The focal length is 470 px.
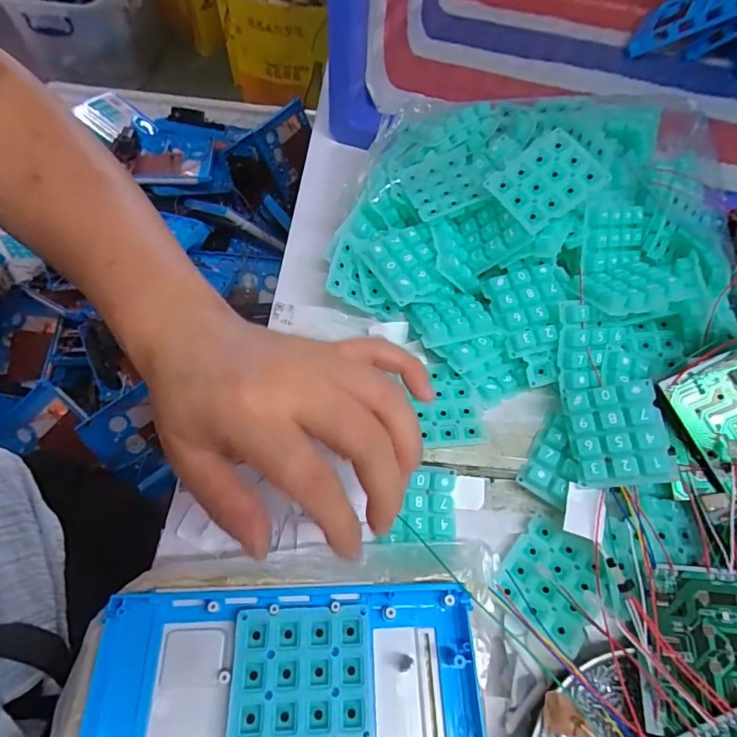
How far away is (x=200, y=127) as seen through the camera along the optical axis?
31.82 inches

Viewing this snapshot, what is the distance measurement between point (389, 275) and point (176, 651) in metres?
0.235

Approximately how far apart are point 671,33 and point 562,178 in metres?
0.398

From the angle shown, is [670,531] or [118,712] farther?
[670,531]

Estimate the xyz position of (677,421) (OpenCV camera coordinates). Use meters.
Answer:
(0.180, 0.031, 0.271)

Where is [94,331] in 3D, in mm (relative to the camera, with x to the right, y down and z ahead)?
(-370, -50, 629)

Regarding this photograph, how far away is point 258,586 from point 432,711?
9.6 cm

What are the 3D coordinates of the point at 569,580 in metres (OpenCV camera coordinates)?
(0.110, 0.116, 0.255)

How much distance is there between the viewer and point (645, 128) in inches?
14.01

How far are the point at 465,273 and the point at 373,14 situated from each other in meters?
0.262

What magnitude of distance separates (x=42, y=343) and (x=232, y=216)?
352mm

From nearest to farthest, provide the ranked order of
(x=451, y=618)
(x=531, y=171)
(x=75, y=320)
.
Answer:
1. (x=451, y=618)
2. (x=531, y=171)
3. (x=75, y=320)

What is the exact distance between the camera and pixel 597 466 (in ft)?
0.849

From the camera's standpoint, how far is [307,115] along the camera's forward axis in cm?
90.4

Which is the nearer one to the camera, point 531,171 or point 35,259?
point 531,171

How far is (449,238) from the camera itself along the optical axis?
32.0 cm

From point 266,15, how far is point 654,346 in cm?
130.6

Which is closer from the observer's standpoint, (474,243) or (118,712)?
(118,712)

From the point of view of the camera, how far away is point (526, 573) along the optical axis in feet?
0.845

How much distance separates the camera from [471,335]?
0.981 feet

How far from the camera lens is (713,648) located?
8.43 inches

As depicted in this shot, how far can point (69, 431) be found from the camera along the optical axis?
62.5 cm

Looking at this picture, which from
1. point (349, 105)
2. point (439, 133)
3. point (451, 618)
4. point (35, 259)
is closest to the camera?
point (451, 618)
